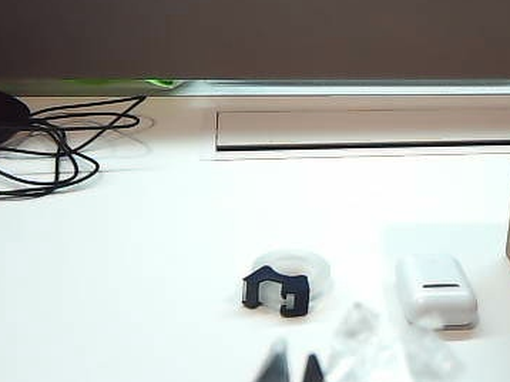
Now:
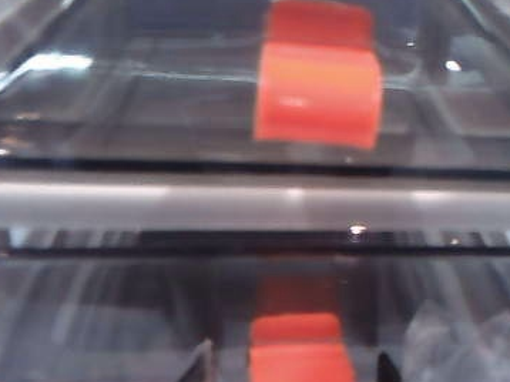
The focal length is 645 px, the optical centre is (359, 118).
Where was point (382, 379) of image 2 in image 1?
on the gripper
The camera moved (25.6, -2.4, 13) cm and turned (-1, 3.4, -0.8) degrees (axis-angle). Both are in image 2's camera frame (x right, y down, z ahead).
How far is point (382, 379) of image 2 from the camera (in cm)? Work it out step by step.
In image 1: it moves with the camera, so can't triangulate
Estimated depth ≈ 8.8 cm
